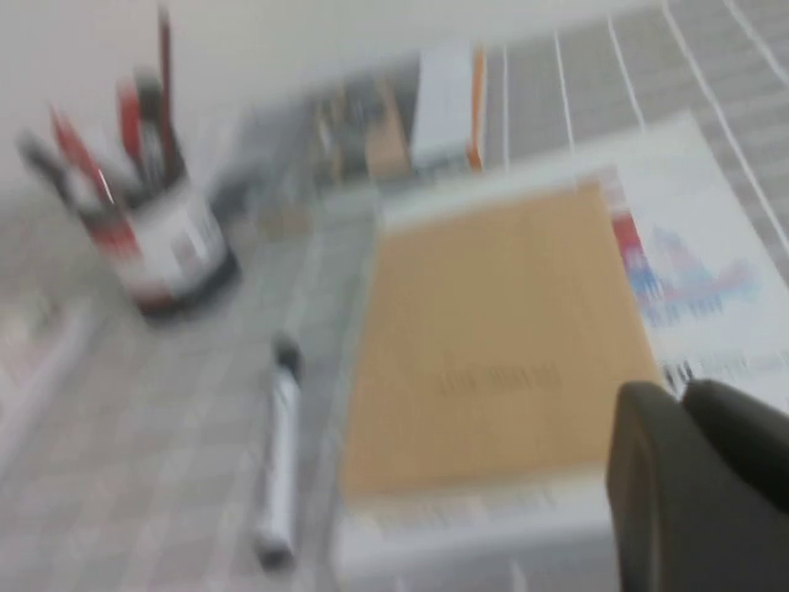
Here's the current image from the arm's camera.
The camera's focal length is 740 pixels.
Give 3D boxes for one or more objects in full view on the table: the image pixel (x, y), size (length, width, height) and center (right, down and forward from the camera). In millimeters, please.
1. white marker: [275, 526], [145, 16, 16], [-58, 78, 396] mm

